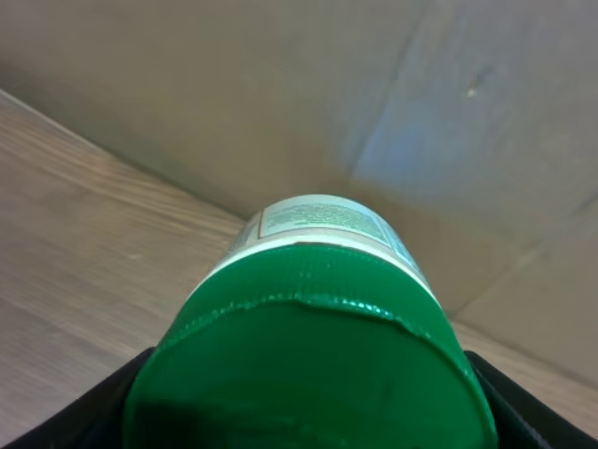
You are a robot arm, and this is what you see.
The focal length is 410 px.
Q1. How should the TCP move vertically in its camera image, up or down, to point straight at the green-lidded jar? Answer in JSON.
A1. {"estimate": "up"}

